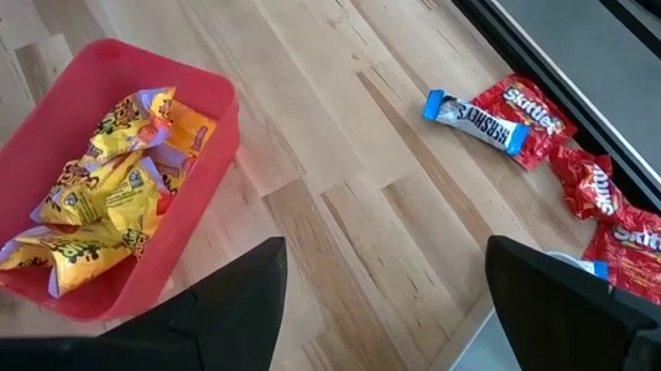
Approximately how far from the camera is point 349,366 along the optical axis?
0.29 metres

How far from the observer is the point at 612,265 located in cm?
30.7

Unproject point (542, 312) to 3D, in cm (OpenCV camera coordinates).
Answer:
(4.2, 2.5, 7.7)

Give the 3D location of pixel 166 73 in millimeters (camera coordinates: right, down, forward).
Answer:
(-128, -88, 320)

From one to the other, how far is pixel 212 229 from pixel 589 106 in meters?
0.35

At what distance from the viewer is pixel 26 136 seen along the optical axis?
29.0 cm

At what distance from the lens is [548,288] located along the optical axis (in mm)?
75

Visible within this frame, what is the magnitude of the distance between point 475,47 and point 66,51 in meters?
0.40

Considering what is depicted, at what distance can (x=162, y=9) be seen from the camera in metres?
0.41

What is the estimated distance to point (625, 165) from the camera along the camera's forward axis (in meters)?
0.33

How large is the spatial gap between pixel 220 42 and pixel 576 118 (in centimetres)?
34.3

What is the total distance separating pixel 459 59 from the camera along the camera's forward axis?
391mm

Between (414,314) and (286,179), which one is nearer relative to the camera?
(414,314)

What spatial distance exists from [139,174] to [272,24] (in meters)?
0.20

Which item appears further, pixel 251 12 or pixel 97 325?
pixel 251 12

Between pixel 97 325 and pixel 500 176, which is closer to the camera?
pixel 97 325

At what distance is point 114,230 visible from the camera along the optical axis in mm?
309

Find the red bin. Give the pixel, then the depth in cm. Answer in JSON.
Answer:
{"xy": [208, 95], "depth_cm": 32.5}
